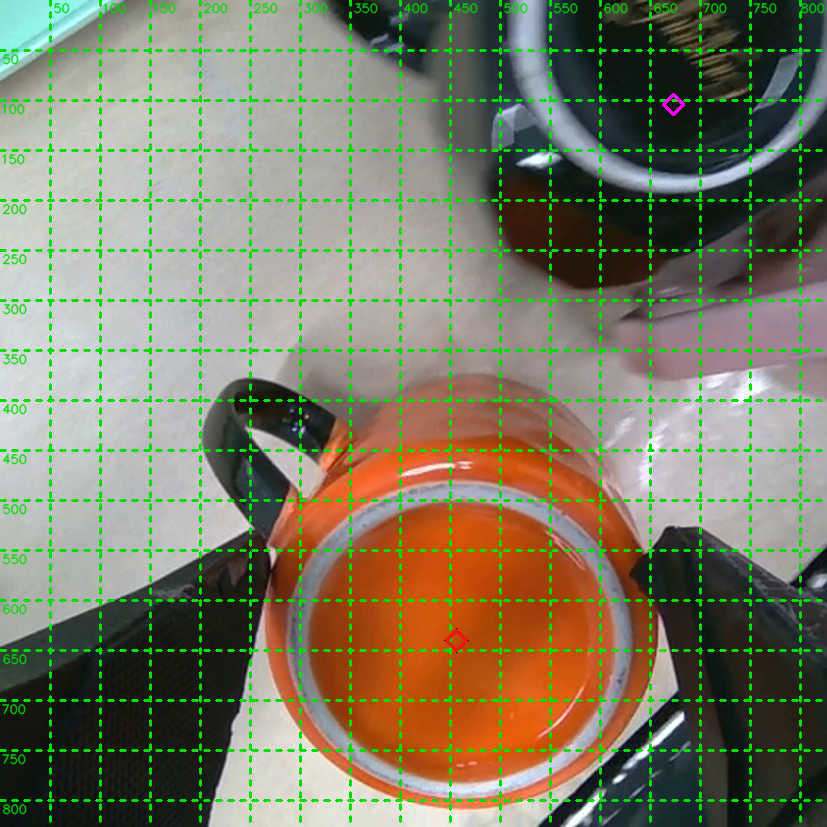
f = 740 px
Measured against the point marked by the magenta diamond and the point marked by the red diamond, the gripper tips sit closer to the point marked by the red diamond.
